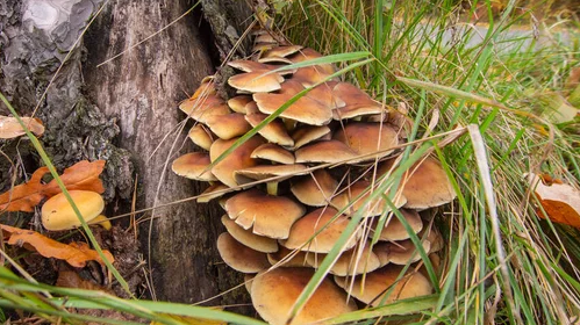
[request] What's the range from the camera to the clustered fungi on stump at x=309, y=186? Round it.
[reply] It's roughly 29 cm from the lens.
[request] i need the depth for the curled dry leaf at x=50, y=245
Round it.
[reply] Around 27 cm.
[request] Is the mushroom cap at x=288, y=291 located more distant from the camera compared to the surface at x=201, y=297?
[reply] no
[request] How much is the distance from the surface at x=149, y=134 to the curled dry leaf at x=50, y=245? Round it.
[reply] It comes to 11 cm.
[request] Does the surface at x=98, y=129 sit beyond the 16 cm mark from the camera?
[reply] yes
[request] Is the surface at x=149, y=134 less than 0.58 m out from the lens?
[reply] yes
